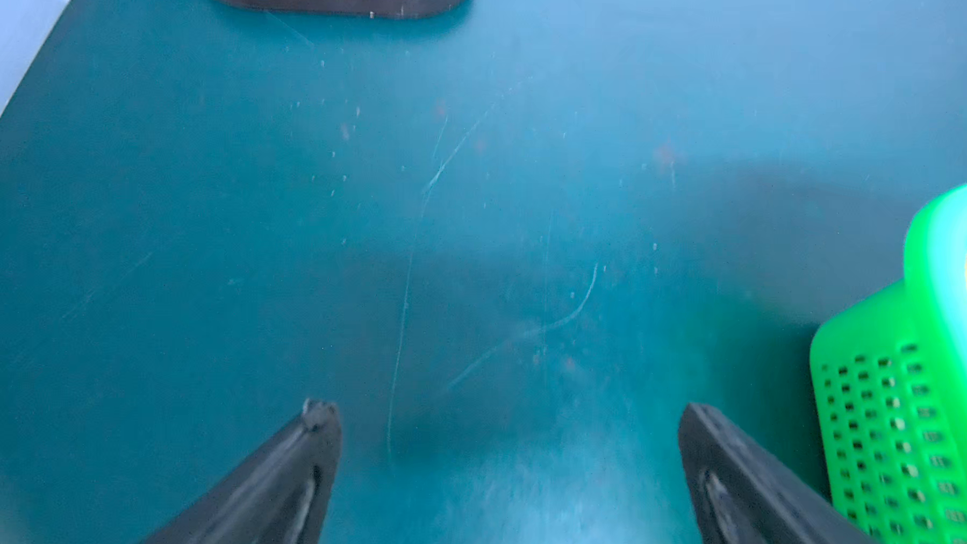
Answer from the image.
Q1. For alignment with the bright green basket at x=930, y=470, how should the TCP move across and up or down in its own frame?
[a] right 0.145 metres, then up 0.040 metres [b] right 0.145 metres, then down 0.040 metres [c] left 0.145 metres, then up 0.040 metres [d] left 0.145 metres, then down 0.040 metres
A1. b

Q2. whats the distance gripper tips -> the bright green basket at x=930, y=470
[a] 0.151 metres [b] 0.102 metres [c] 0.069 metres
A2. a

